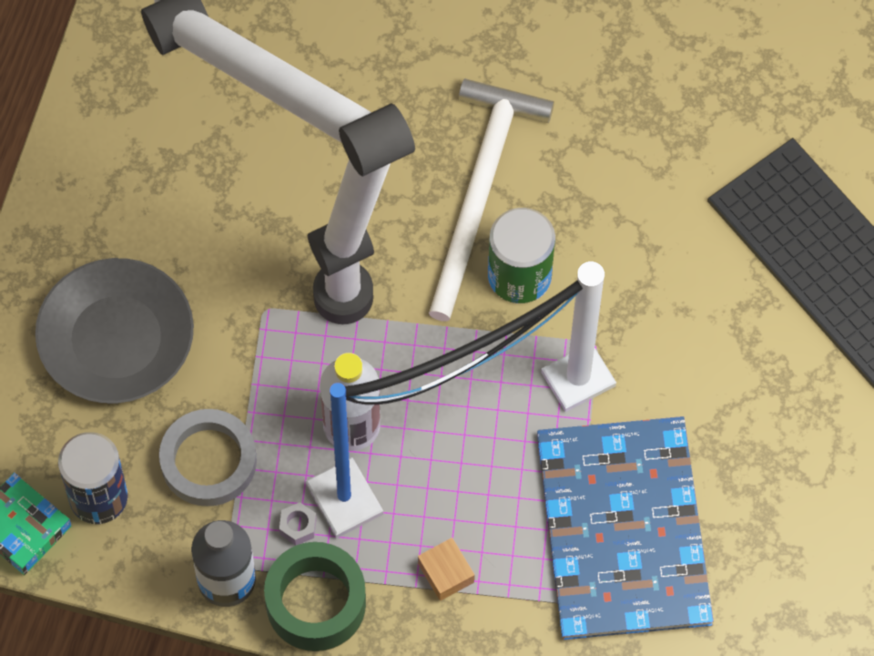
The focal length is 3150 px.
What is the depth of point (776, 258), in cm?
364.1
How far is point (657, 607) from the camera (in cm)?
347.1
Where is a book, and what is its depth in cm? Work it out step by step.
Position in the image: (624, 528)
Edges: (612, 423), (638, 632)
Size in the image = √((638 − 612)² + (632 − 423)²) = 211 px
True size ≈ 24.6 cm
Distance from the camera = focal length × true size / size in the image = 3150 × 24.6 / 211 = 367.3 cm
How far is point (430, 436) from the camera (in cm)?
356.6
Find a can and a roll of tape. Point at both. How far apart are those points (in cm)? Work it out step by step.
Can: at (93, 477), depth ≈ 341.7 cm
Roll of tape: at (196, 425), depth ≈ 354.9 cm
Difference across the image ≈ 11.4 cm
Depth difference = 354.9 − 341.7 = 13.2 cm
Straight-line distance = √(difference across the image² + depth difference²) = √(11.4² + 13.2²) = 17.4 cm
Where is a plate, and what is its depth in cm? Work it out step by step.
Position in the image: (114, 330)
Edges: (35, 330), (193, 330)
Size in the image = 193 − 35 = 158 px
True size ≈ 18.0 cm
Distance from the camera = focal length × true size / size in the image = 3150 × 18.0 / 158 = 358.9 cm
